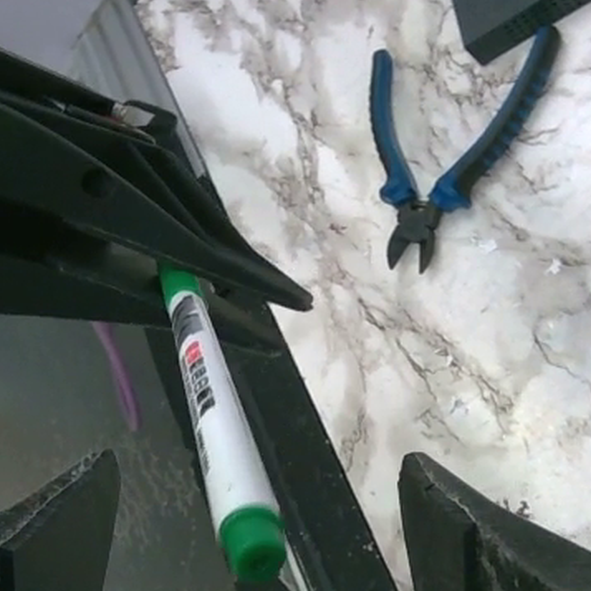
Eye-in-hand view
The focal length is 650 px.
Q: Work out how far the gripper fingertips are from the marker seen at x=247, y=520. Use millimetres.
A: ~49 mm
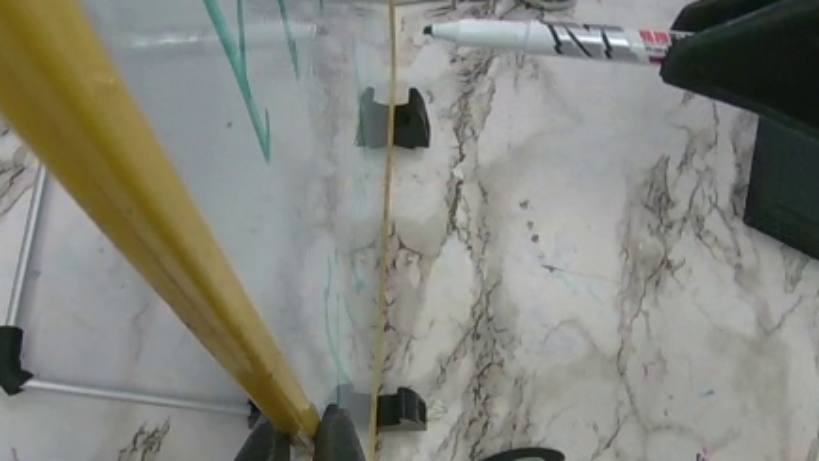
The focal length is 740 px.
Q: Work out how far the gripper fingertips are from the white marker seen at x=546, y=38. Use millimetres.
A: ~147 mm
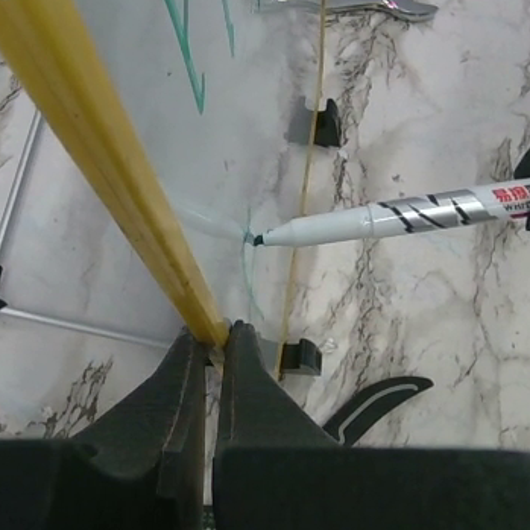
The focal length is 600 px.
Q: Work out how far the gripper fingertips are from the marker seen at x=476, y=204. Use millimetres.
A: ~75 mm
